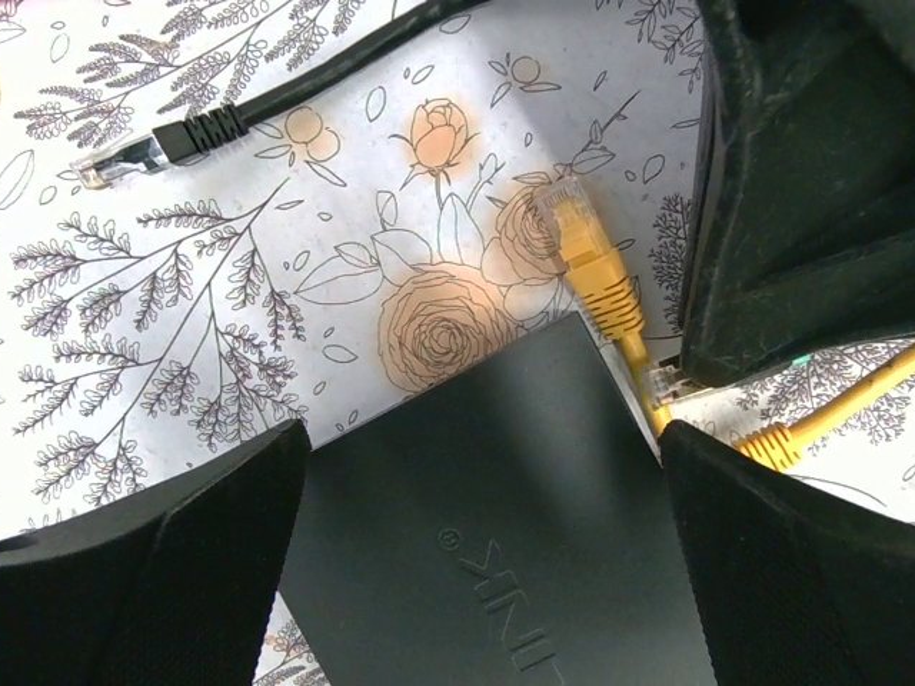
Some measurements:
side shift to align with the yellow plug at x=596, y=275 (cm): 2.8 to the right
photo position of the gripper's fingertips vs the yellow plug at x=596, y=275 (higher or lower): lower
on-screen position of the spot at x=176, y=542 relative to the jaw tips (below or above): below
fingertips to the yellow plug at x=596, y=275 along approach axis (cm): 3.4
